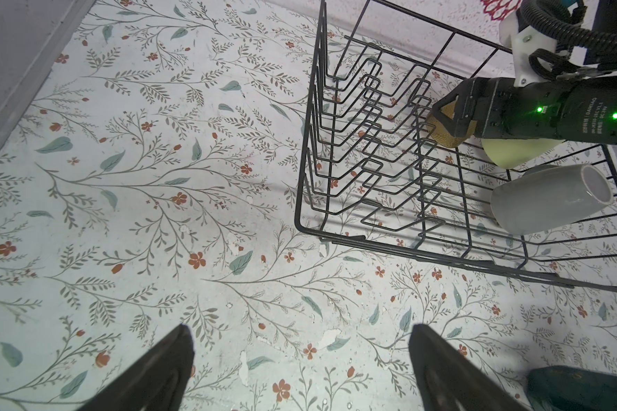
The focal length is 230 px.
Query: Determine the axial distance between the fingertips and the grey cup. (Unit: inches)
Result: 8.4 in
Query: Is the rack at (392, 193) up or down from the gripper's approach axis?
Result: down
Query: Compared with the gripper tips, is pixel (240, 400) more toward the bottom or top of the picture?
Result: bottom
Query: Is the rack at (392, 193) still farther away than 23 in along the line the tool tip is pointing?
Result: no
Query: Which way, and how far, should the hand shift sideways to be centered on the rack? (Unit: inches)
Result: right by 5.6 in
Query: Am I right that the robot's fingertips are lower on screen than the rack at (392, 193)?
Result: yes
